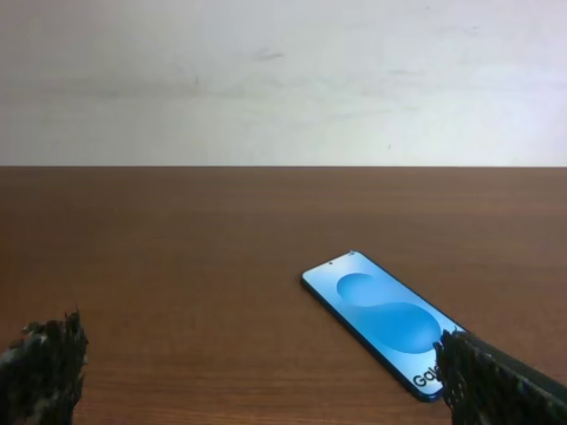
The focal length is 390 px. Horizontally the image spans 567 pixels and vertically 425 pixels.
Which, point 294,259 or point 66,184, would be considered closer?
point 294,259

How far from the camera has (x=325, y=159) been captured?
2.033ft

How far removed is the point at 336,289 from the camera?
14.40 inches

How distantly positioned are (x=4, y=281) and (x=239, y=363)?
272 mm

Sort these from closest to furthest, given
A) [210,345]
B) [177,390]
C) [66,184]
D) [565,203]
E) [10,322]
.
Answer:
[177,390] < [210,345] < [10,322] < [565,203] < [66,184]

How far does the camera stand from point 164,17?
1.713 ft

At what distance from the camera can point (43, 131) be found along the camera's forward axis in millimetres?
614

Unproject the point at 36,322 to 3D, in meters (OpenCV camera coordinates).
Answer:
(-0.222, 0.099, 0.333)

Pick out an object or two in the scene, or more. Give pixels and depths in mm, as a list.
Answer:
- pale wall (268,82): 562 mm

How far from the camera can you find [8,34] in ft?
1.774

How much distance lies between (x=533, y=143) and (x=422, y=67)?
0.701ft

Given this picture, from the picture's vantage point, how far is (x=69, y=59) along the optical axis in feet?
1.820

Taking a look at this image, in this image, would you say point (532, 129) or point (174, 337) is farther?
point (532, 129)

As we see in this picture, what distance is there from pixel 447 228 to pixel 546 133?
10.57 inches

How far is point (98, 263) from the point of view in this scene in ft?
1.336

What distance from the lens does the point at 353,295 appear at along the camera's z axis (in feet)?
1.173

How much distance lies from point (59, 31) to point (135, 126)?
165 mm

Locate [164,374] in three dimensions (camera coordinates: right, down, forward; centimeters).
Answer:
(-9.1, 12.4, 28.7)
